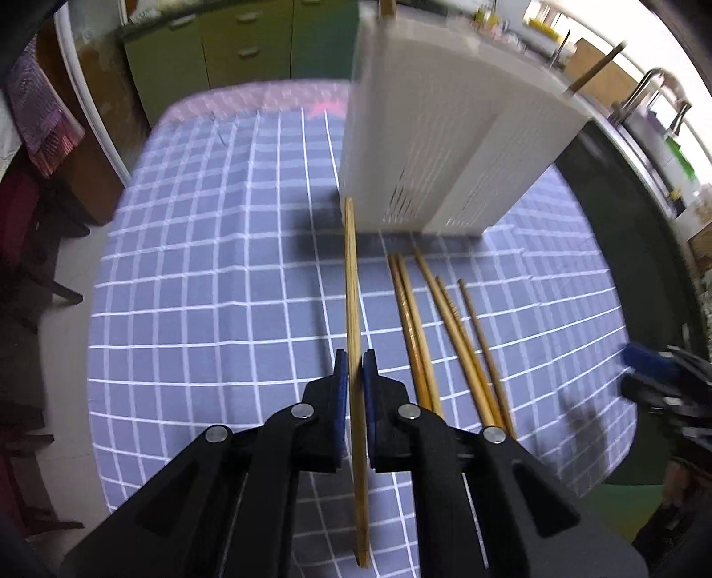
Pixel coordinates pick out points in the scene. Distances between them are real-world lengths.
Straight-line distance, the spot at pixel <517, 212> to the spot at pixel <278, 90>: 343 mm.
Of the spot at pixel <167, 371> and the spot at pixel <378, 109>, the camera is farther from the spot at pixel <167, 371>.
Along the camera's viewing axis, the spot at pixel <278, 90> is 290 mm out.
The image puts the spot at pixel <517, 212> at a depth of 261 mm.
The camera is separated from the spot at pixel <407, 340> by 189 mm.
Seen from the camera, the spot at pixel <509, 422> lies at a depth of 172 mm.
Measured from the camera, the spot at pixel <459, 375> is 184 mm away.
